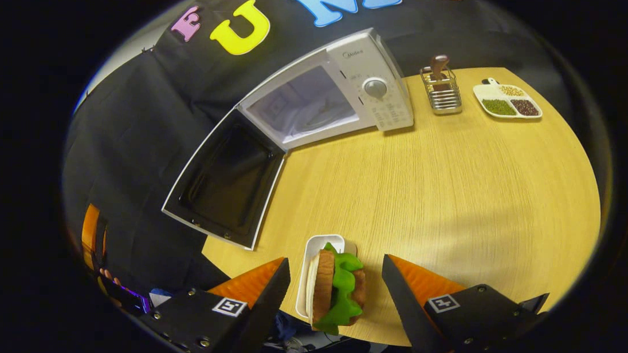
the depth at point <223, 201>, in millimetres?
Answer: 364 millimetres
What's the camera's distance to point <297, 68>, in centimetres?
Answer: 31.4 centimetres
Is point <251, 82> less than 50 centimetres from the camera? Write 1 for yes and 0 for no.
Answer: 0
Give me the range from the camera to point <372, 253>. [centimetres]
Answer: 24.0 centimetres
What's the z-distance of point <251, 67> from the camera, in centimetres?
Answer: 68.7 centimetres
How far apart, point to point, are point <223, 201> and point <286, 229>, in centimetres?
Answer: 15.3 centimetres
